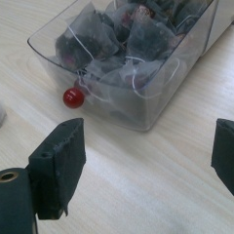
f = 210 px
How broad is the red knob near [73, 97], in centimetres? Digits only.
1.7
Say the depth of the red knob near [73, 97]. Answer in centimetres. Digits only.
17.2
